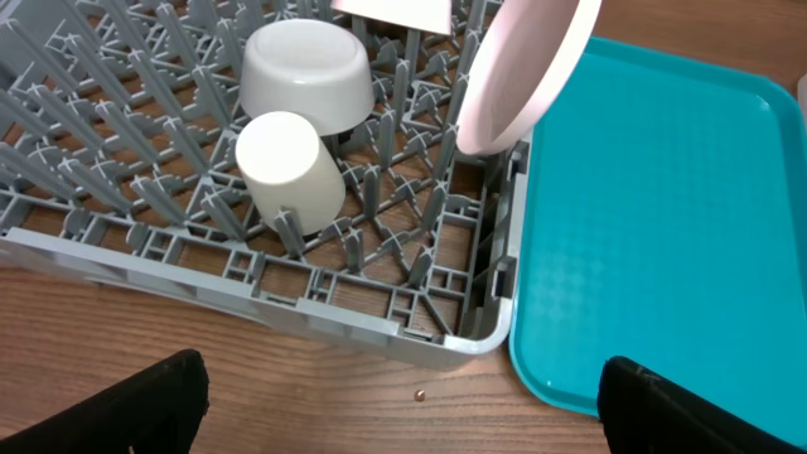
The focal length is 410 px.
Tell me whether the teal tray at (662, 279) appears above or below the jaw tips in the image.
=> above
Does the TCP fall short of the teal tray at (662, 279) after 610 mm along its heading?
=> no
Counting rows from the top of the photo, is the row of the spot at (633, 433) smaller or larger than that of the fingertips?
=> larger
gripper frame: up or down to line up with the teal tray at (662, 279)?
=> down
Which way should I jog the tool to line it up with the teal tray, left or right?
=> right
